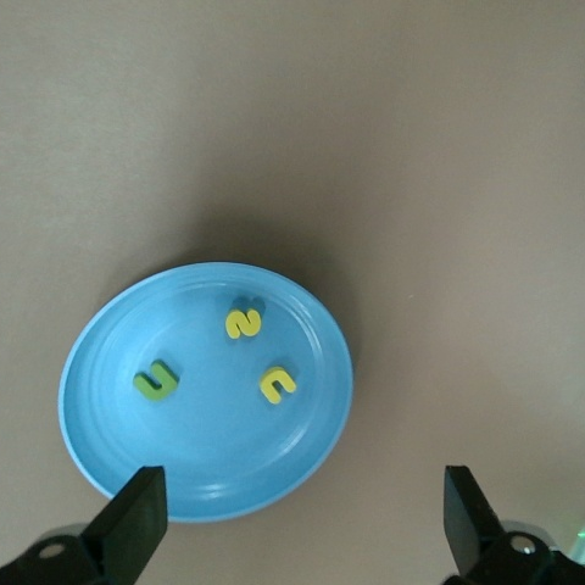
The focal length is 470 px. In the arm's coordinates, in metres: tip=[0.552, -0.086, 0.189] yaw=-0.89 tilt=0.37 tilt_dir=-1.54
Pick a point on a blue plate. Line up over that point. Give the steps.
Blue plate: at (233, 450)
Where the gripper would land: (243, 312)
Error right in the image ≈ -0.017 m
Error up in the image ≈ -0.110 m
Image right, in the arm's axes = (cos(yaw), sin(yaw)) = (cos(-0.89), sin(-0.89)) = (0.629, -0.777)
Image up, in the arm's axes = (-sin(yaw), cos(yaw)) = (0.777, 0.629)
Move = error right × image right + error up × image up = -0.017 × (0.629, -0.777) + (-0.110) × (0.777, 0.629) = (-0.096, -0.056) m
Target = tip + move = (0.552, -0.086) + (-0.096, -0.056) = (0.456, -0.142) m
Distance to move = √((-0.096)² + (-0.056)²) = 0.111 m
Lined up to begin with (within 0.02 m)? 0.111 ≥ 0.02, so no
